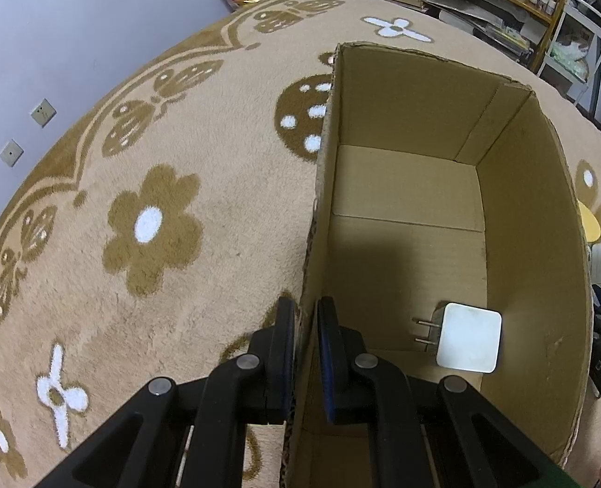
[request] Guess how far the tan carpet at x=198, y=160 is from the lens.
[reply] 256 mm
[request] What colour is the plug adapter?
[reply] The plug adapter is white.
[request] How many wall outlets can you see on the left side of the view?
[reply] There are two wall outlets on the left side.
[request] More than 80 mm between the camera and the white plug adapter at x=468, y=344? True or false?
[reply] true
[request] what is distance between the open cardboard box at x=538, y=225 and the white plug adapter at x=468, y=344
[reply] 91 mm
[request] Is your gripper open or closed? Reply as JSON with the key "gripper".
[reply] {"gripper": "open"}
